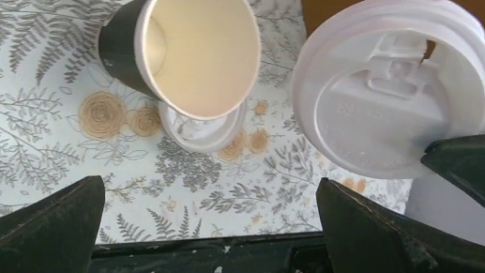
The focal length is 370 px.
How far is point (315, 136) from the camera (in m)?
0.189
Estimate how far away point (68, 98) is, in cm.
28.4
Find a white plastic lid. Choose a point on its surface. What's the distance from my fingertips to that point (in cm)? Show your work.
Where the fingertips would meet: pixel (210, 187), depth ≈ 14.9 cm
White plastic lid: pixel (376, 95), depth ≈ 16.6 cm
Ahead = object depth − fingertip depth = 16.6 − 14.9 = 1.7 cm
Right of the fingertips ≈ 7.5 cm
Down from the fingertips ≈ -4.0 cm
Total distance = √(ahead² + right² + down²) = √(1.7² + 7.5² + (-4.0)²) = 8.7 cm
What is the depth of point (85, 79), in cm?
29.0
